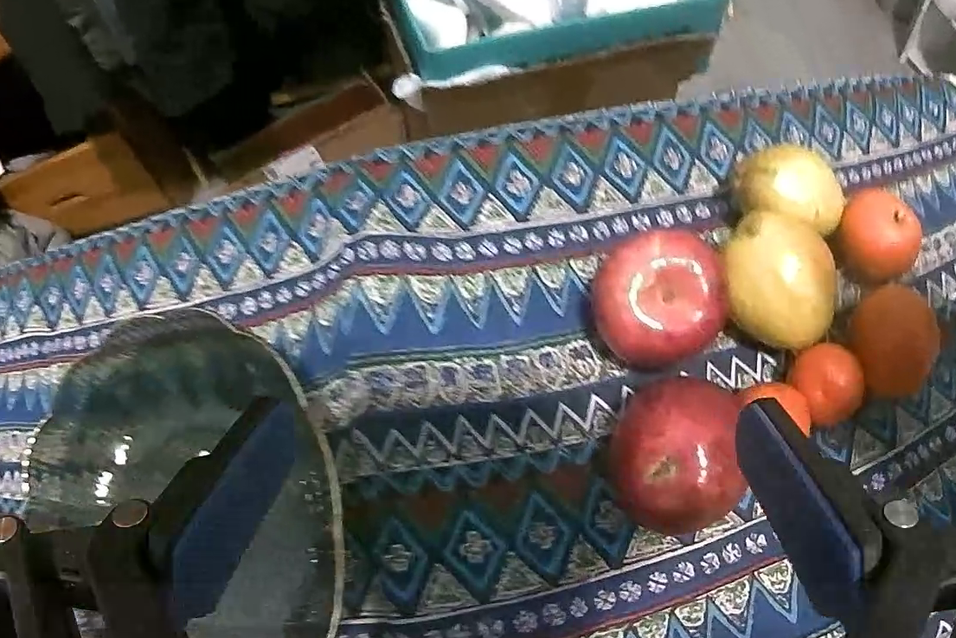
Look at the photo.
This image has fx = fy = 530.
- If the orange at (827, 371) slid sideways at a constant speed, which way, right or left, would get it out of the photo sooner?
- right
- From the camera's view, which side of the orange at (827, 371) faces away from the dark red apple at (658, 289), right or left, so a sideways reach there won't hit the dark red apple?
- right
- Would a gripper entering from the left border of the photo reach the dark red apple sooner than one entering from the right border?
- no
